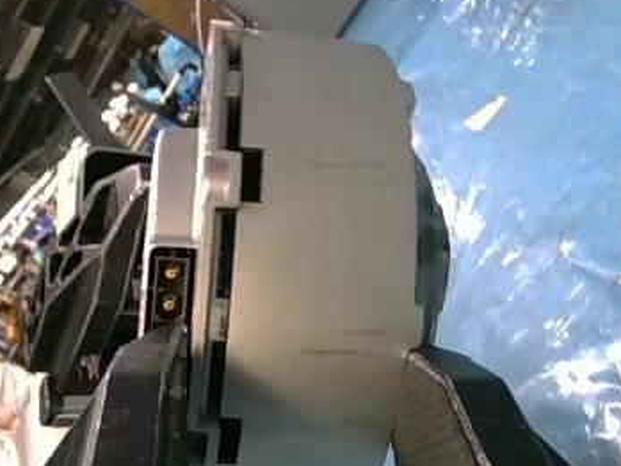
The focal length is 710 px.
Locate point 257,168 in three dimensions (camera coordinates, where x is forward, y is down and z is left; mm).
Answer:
(95, -9, 7)

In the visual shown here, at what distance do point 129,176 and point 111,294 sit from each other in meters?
0.022

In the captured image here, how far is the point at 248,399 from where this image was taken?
0.292 ft

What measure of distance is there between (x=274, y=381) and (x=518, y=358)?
0.208 m

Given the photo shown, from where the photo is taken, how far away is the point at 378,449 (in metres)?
0.096

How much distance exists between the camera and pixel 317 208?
0.094 metres

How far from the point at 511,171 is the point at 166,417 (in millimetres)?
319

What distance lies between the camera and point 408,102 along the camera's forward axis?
106mm

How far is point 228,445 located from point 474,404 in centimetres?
3.4

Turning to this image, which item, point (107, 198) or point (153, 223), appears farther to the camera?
point (107, 198)

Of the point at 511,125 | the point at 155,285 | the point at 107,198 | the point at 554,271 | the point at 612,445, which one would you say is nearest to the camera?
the point at 155,285

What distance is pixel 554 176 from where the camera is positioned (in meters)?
0.332

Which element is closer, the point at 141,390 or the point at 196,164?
the point at 141,390

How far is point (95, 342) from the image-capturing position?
0.440ft

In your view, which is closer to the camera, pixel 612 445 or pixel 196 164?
pixel 196 164

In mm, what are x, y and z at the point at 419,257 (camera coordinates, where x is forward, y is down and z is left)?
(103, 4, -15)

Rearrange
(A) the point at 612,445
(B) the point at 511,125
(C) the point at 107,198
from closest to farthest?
(C) the point at 107,198 < (A) the point at 612,445 < (B) the point at 511,125

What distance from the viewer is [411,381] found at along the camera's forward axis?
0.290 feet

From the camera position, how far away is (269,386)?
8.9 centimetres

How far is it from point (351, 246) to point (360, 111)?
2.1cm

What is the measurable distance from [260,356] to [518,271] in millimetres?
242

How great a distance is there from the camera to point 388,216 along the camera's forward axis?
9.5cm

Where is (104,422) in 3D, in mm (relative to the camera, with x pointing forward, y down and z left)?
(69, 19, 21)
